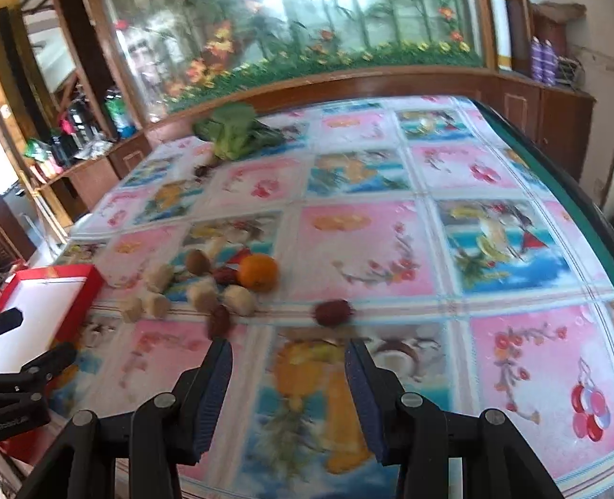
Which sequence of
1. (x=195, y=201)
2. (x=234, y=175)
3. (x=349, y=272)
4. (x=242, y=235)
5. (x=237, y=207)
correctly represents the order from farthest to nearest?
1. (x=234, y=175)
2. (x=195, y=201)
3. (x=237, y=207)
4. (x=242, y=235)
5. (x=349, y=272)

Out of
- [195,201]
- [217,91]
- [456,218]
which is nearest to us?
[456,218]

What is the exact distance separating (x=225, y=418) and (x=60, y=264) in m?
0.407

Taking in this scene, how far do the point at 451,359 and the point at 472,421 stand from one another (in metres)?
0.104

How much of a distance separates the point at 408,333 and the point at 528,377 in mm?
91

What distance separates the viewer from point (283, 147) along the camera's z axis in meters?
0.460

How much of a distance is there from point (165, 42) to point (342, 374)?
5.024 ft

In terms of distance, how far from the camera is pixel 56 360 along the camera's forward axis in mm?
186

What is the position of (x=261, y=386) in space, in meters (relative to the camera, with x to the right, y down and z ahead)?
(-0.029, 0.088, 0.172)

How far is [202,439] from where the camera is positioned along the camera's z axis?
2.54 inches

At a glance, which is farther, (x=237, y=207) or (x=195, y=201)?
(x=195, y=201)

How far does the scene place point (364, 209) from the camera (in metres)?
0.289

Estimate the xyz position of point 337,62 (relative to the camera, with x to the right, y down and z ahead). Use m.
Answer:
(0.141, -0.806, 1.068)

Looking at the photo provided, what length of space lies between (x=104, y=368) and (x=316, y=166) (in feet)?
1.128

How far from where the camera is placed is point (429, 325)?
181 mm

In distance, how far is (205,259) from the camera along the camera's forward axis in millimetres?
261

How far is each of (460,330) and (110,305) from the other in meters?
0.329

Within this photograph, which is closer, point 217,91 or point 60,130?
point 217,91

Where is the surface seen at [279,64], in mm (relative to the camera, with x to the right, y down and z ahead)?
(-107, -830, 1113)

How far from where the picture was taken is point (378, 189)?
31.2 cm

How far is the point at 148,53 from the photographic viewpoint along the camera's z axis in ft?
3.439

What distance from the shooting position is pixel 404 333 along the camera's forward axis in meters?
0.181

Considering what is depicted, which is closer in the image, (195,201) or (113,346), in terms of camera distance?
(113,346)
